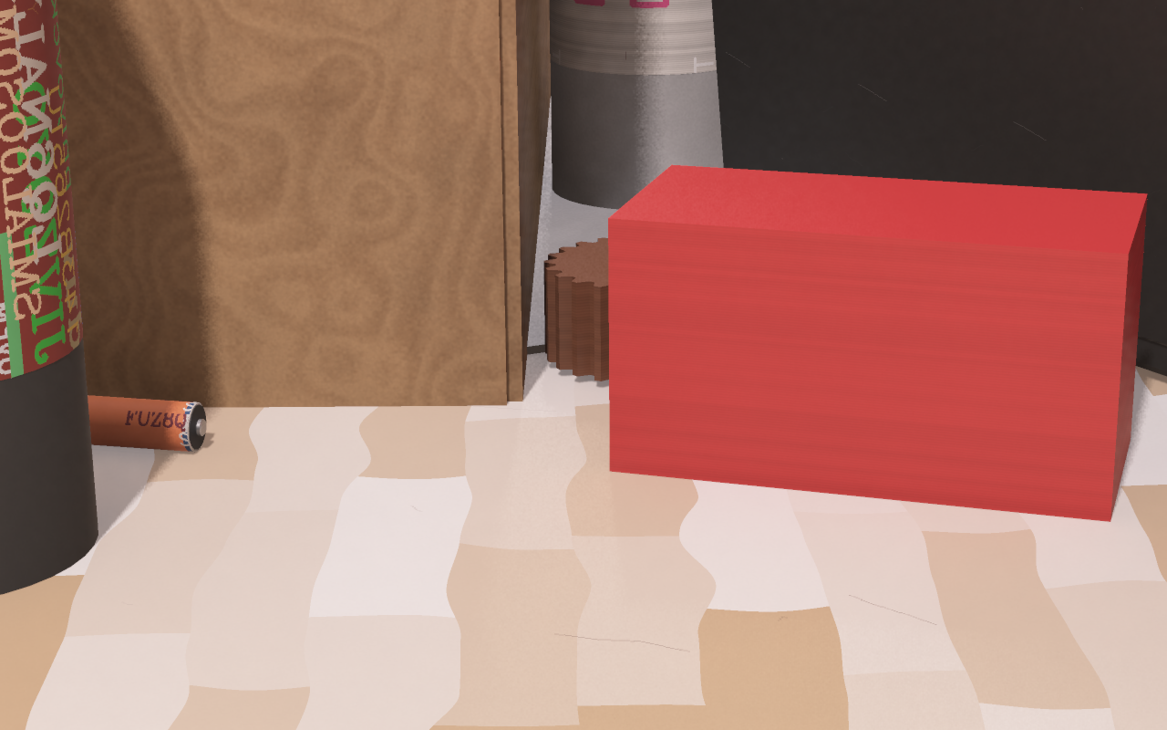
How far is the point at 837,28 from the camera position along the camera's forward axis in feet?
1.917

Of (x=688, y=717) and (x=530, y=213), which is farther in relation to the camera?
(x=530, y=213)

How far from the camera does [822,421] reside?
0.456 m

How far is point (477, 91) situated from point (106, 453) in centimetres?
11.0

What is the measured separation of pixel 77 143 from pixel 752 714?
0.213 metres

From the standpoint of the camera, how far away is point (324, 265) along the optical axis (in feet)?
1.652

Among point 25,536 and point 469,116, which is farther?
point 469,116

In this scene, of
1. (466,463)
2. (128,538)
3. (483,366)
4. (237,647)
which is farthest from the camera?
(483,366)

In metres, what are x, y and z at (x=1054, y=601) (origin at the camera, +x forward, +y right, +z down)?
(0.409, 0.084, 0.042)

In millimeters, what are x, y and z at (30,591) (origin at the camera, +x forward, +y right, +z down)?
(417, -100, 41)

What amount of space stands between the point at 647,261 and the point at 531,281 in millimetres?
136

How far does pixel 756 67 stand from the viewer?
0.618 meters

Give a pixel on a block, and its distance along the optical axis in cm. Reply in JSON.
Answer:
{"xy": [877, 337], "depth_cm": 44.7}

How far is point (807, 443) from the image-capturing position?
0.458 m

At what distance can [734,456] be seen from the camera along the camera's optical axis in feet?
1.522

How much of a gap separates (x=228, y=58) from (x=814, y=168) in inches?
7.16

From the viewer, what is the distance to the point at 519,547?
43.5cm

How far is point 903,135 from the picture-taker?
57.4 centimetres
